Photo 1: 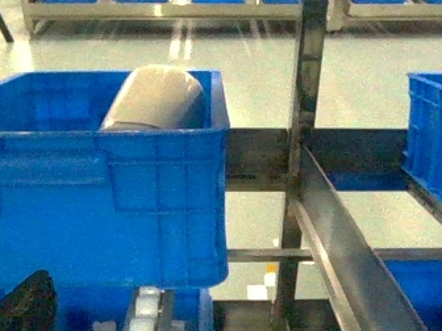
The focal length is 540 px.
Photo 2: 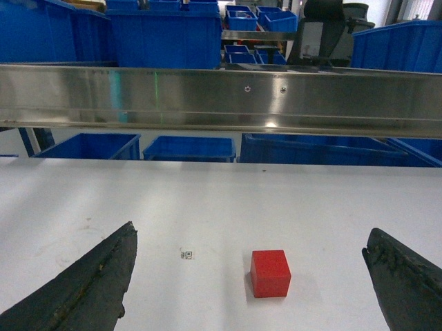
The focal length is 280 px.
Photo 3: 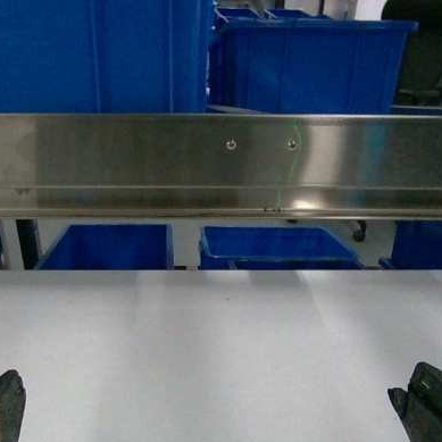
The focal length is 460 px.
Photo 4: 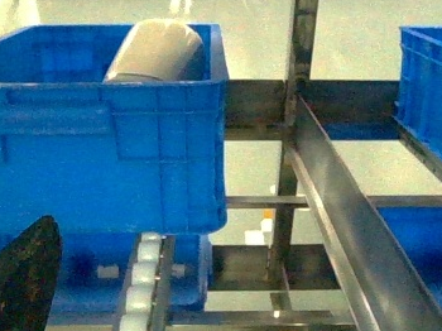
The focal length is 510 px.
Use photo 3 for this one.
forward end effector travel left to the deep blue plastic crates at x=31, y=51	368 mm
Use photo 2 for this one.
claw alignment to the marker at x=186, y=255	62 mm left and 193 mm down
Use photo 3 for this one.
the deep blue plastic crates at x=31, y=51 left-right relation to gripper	left
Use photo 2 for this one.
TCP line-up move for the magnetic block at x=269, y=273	33 mm right and 160 mm down
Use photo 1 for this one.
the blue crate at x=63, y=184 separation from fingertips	411 mm
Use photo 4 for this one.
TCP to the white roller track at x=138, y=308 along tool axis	223 mm
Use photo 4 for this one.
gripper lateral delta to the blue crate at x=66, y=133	158 mm left
